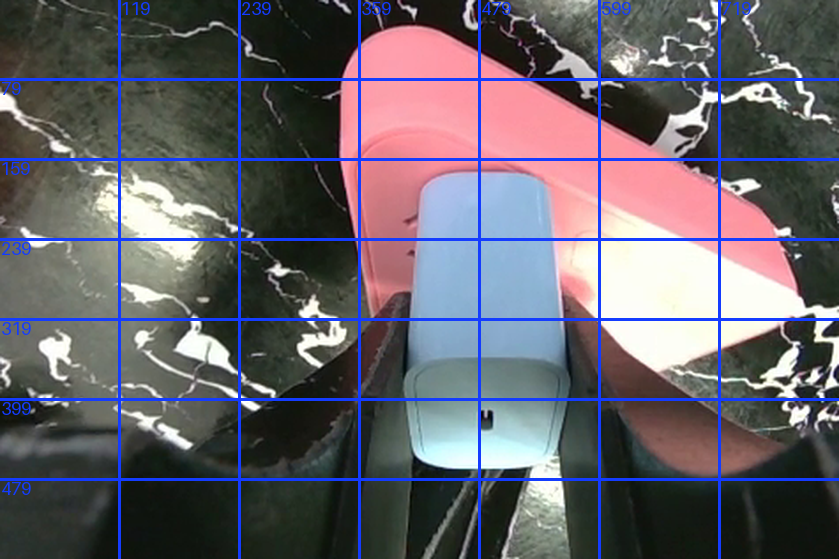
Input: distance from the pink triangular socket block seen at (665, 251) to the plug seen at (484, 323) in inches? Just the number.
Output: 2.3
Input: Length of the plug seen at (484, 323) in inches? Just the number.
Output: 2.3
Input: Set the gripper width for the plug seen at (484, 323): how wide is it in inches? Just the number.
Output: 1.0
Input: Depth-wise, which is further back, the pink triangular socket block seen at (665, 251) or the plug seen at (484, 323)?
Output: pink triangular socket block
